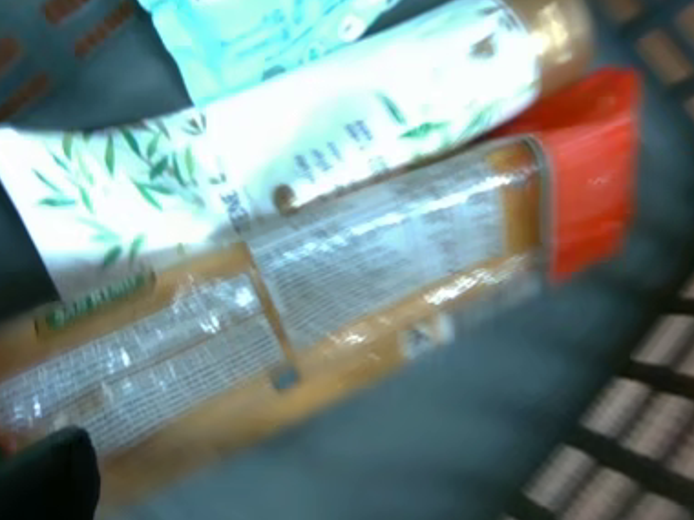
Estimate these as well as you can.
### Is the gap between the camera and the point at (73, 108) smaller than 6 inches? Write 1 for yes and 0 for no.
0

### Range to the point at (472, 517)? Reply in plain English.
9.6 inches from the camera.

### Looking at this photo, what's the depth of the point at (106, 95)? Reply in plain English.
The point at (106, 95) sits about 8.6 inches away.

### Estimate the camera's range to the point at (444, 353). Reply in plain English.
Estimated at 9.7 inches.

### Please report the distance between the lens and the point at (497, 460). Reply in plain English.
Looks like 9.7 inches.

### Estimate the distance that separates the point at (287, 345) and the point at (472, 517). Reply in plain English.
Close to 4.7 inches.

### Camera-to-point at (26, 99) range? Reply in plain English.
7.9 inches.

